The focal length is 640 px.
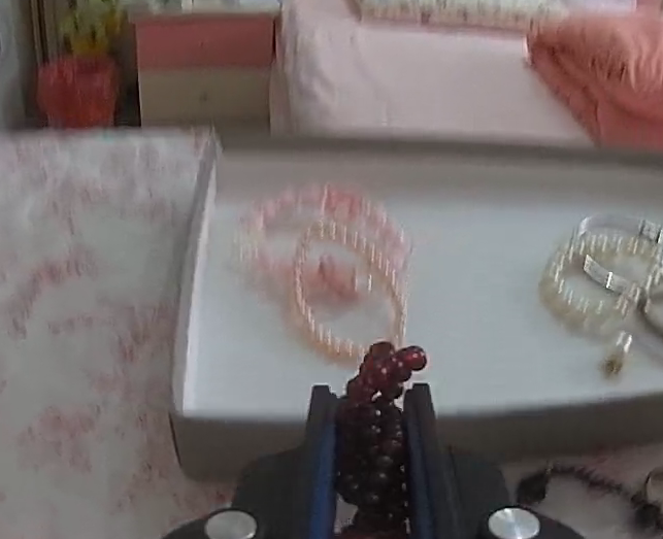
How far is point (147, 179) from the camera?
1.209 ft

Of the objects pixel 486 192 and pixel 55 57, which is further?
pixel 55 57

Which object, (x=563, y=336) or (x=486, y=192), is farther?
(x=486, y=192)

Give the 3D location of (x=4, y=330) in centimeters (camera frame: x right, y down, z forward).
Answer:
(-14.7, 2.8, 25.6)

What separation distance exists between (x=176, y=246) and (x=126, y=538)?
0.164 metres

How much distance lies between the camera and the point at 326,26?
164.4 cm

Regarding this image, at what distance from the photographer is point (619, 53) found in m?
1.103

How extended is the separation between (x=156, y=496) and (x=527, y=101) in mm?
1307

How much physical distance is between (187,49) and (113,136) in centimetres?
153.0

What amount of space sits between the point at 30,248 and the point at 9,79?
5.879 ft

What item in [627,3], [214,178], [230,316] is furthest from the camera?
[627,3]

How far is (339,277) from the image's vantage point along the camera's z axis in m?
0.284

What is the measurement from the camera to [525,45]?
164.3 centimetres

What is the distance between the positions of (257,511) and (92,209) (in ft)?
0.967

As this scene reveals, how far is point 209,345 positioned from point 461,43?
153.3cm

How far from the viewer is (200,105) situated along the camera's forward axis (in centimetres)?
191.4

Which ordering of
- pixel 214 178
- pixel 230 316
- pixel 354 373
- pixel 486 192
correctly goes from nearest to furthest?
pixel 354 373, pixel 230 316, pixel 214 178, pixel 486 192

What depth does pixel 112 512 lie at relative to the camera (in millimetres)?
192

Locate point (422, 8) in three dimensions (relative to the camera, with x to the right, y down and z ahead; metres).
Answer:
(0.249, -0.734, 1.665)

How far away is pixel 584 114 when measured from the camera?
1.253m

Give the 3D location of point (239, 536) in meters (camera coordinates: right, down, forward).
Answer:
(-0.012, 0.033, 0.072)

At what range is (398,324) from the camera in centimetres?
26.9

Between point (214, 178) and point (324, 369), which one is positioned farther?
point (214, 178)
